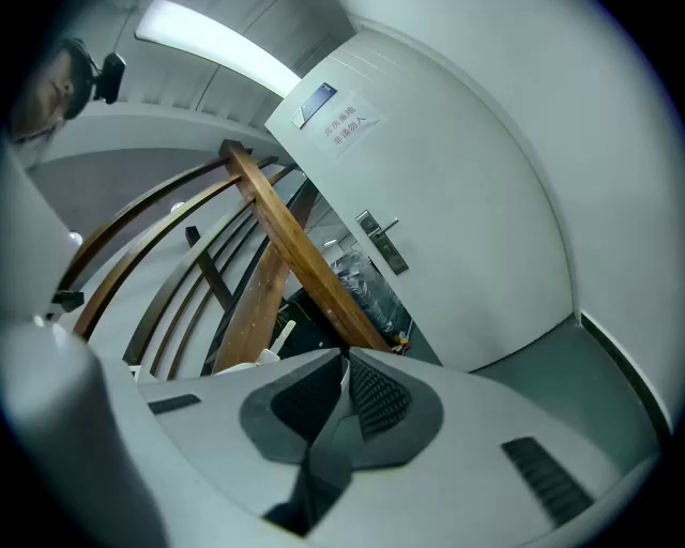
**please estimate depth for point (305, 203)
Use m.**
approximately 1.580 metres

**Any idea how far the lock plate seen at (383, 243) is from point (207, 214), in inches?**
approximately 102.7 inches

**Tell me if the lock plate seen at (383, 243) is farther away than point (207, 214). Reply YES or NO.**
NO

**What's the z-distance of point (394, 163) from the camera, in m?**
approximately 0.618 metres

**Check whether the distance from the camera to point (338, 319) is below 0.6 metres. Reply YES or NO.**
NO

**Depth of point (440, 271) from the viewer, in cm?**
approximately 69.4 centimetres

